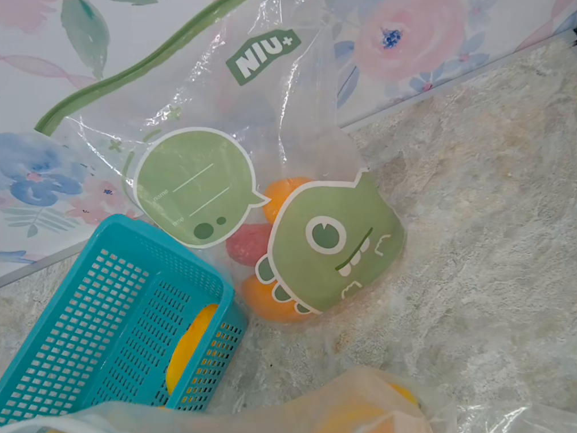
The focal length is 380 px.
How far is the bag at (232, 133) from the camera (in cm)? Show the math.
True size ≈ 28.9 cm
Edge pixels: (170, 38), (341, 300)
Apparent size = √((341 − 170)² + (300 − 38)²) = 313 px
Distance = focal length × true size / apparent size = 380 × 28.9 / 313 = 35.1 cm
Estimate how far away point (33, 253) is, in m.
0.729
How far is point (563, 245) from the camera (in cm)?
42.1
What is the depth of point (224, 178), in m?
0.380
